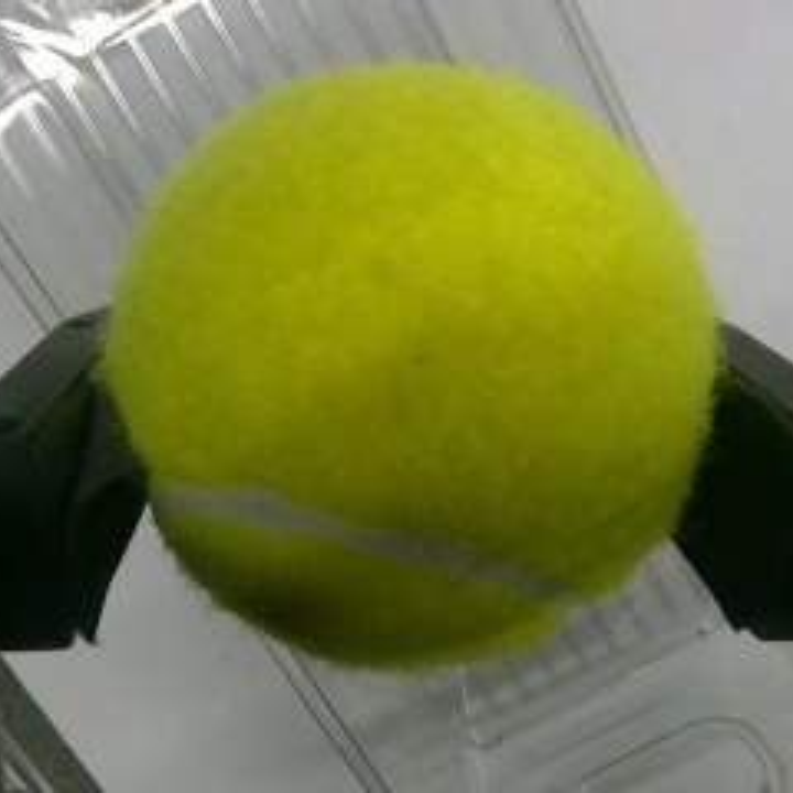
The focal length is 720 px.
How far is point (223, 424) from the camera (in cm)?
6.4
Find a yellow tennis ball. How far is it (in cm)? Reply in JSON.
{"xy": [408, 351], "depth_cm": 6.0}
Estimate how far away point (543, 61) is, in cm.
18.1
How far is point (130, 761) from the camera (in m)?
0.227
